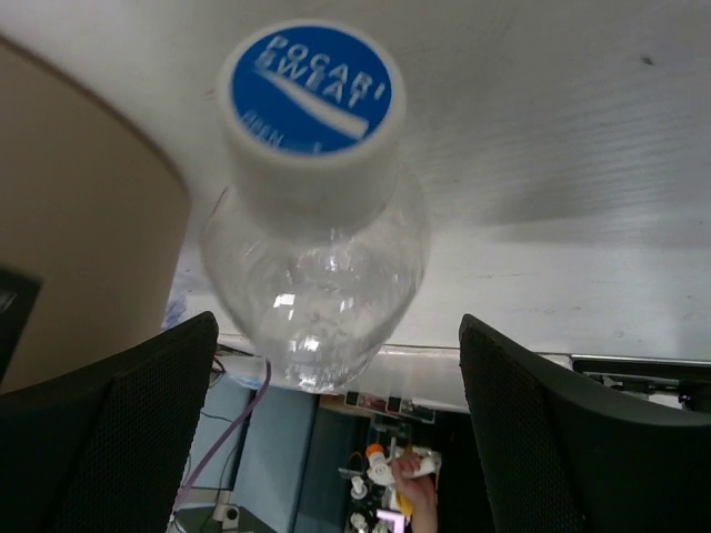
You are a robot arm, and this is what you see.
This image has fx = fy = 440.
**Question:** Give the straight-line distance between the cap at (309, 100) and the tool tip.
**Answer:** 9.5 cm

